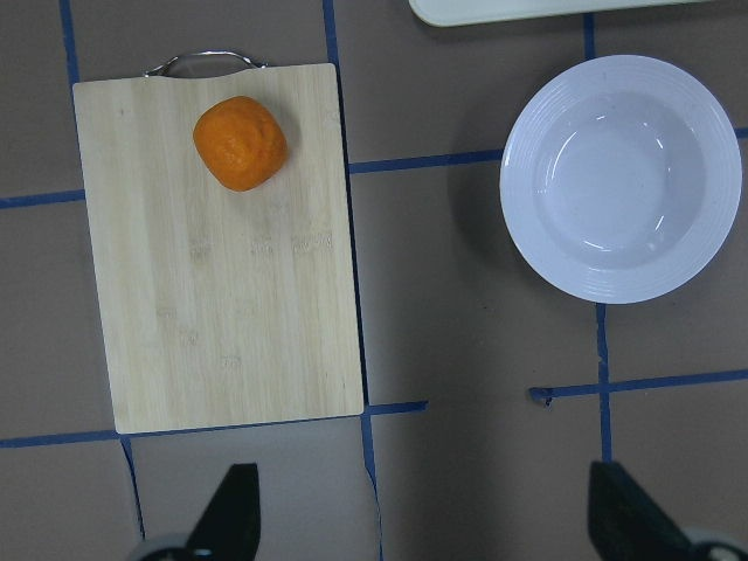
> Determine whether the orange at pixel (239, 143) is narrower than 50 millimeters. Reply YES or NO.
NO
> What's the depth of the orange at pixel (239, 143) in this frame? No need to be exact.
17 inches from the camera.
